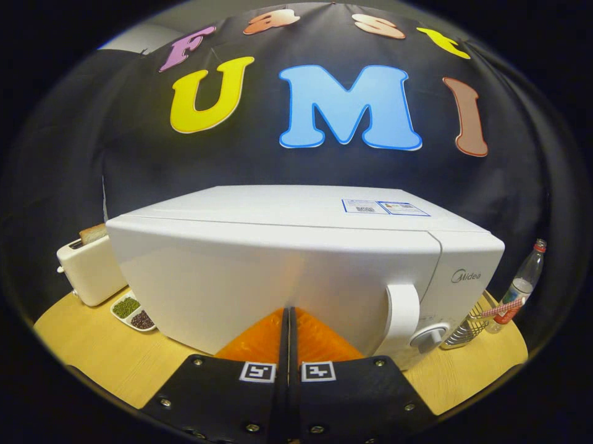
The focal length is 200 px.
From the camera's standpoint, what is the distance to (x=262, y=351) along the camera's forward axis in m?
0.082

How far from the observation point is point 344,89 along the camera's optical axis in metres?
0.397

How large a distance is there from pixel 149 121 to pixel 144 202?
360mm

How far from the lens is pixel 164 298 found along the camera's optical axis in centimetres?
16.7

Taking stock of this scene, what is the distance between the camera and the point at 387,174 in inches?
17.75

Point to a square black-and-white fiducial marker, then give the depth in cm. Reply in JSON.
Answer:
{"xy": [257, 372], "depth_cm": 5.9}

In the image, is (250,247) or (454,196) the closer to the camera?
(250,247)

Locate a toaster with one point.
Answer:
(87, 266)

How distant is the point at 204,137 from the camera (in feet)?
1.661

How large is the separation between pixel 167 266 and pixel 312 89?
1.753 ft

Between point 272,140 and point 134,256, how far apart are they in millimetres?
448

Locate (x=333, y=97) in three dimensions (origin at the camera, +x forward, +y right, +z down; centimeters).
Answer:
(41.2, 9.4, -36.1)

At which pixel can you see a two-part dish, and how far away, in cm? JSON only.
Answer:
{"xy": [134, 313], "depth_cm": 28.0}

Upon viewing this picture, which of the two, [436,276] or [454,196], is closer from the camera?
[436,276]

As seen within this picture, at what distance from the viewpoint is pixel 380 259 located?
10.8 cm

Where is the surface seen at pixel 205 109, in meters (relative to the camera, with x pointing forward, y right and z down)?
(0.479, -0.274, -0.397)

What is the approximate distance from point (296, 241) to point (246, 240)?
0.100ft

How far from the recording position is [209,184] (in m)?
0.547

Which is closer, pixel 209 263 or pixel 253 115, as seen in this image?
pixel 209 263

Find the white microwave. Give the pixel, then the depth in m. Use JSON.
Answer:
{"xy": [290, 271], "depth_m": 0.121}

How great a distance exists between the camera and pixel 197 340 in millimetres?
197
